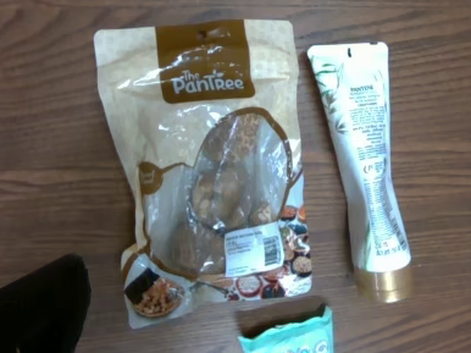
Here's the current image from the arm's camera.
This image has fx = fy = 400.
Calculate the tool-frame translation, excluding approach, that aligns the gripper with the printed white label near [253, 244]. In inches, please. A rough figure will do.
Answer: left by 1, then down by 6
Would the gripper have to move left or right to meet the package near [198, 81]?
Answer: left
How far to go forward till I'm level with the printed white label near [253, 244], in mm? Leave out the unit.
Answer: 174
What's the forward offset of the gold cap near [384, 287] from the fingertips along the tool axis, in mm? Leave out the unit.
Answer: 157
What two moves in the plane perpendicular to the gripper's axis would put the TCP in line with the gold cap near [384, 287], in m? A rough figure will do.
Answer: right by 0.07, then down by 0.17
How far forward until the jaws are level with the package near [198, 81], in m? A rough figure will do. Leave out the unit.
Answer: 0.21
